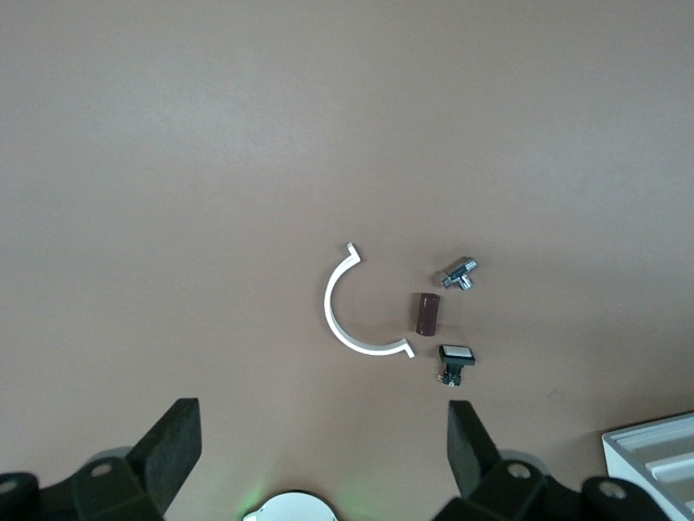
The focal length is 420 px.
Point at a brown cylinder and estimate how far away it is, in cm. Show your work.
Location: (427, 299)
Edges: (425, 336), (430, 293)
Span in pixels = √((430 − 425)² + (336 − 293)²) = 43 px
Physical span ≈ 6.6 cm
Depth = focal length × physical span ÷ span in pixels = 420 × 6.6 ÷ 43 = 64.5 cm
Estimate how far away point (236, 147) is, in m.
0.612
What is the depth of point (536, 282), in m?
0.646
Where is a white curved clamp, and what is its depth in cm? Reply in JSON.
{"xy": [398, 346], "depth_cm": 64.7}
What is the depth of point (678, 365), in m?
0.670
